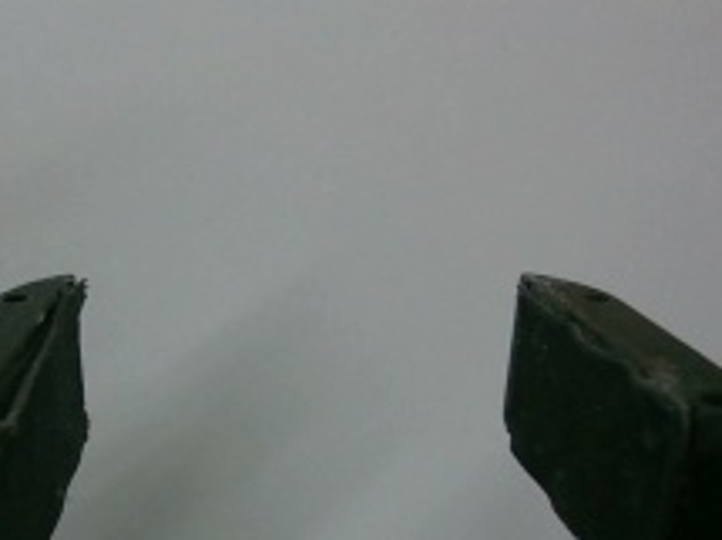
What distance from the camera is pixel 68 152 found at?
0.639 feet

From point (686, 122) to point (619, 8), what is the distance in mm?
60

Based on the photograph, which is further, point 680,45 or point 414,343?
point 680,45

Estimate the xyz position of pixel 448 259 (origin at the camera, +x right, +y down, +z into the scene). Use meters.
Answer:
(0.025, -0.003, 0.229)

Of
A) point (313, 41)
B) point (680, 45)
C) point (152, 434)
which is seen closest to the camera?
point (152, 434)

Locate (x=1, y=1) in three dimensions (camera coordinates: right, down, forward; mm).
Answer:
(-109, -82, 207)

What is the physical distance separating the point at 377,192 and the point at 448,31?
3.25 inches

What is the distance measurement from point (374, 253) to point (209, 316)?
5.5 centimetres

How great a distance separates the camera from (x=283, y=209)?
0.214m

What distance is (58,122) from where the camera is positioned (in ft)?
0.648

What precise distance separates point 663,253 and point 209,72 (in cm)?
16.1

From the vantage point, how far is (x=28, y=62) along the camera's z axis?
202 millimetres

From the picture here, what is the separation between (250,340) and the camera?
0.636ft

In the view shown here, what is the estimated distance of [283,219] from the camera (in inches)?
8.38

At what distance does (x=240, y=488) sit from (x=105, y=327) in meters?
0.053

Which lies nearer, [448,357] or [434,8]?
[448,357]

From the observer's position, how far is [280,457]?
0.601 ft

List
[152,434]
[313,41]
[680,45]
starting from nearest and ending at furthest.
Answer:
[152,434]
[313,41]
[680,45]

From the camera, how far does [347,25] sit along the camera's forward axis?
25.7cm

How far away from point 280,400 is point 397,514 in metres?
0.041

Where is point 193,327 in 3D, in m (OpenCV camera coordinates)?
(-0.045, 0.015, 0.189)

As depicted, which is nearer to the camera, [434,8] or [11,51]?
[11,51]

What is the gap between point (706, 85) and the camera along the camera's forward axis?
31.8 cm
